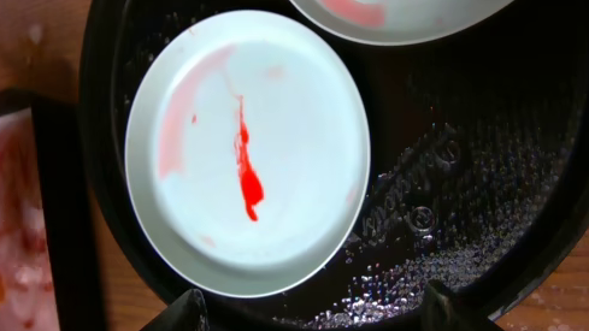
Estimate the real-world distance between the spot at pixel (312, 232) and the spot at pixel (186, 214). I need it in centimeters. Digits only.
10.5

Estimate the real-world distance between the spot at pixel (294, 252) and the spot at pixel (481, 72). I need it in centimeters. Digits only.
15.3

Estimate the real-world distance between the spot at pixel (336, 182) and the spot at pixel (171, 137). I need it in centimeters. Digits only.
13.4

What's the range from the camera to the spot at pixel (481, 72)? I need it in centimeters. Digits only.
21.1

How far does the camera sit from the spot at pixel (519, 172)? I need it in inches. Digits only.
8.0

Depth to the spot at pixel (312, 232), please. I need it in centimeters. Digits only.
24.5

